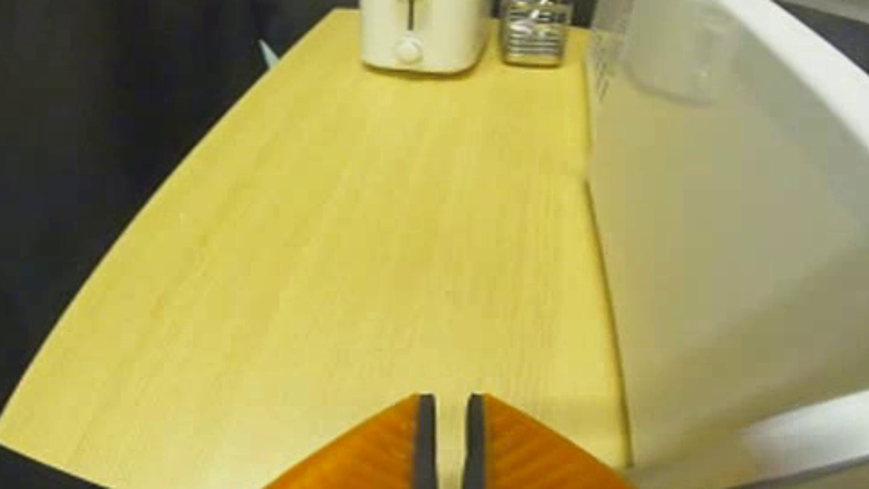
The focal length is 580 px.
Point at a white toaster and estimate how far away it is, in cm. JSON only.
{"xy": [428, 2], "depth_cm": 53.0}
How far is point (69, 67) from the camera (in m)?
0.45
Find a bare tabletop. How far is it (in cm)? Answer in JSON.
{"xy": [329, 262], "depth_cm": 37.6}
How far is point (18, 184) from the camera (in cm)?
42.1
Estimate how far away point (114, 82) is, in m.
0.52
